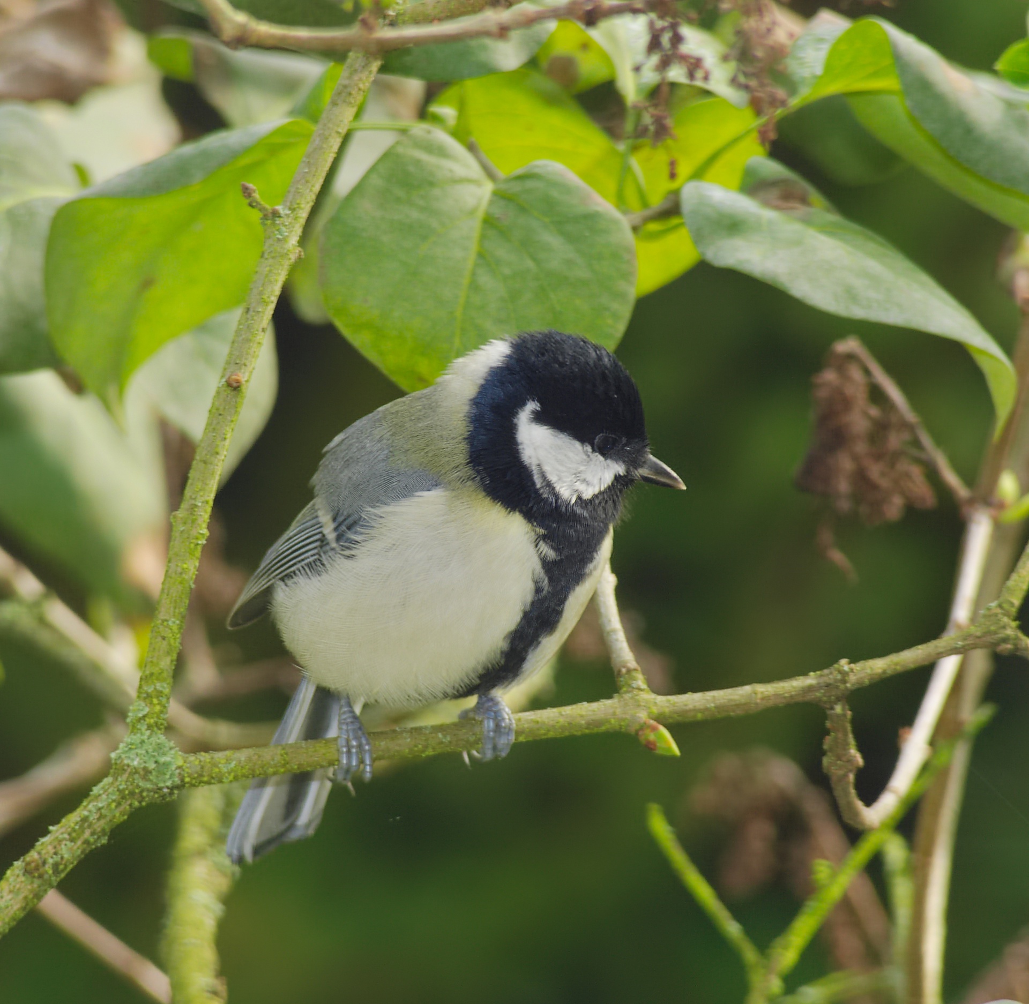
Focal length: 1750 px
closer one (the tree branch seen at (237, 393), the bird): the tree branch
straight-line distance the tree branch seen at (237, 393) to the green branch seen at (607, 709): 9.0 cm
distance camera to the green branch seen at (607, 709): 32.4 cm
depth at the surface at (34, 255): 35.4 cm
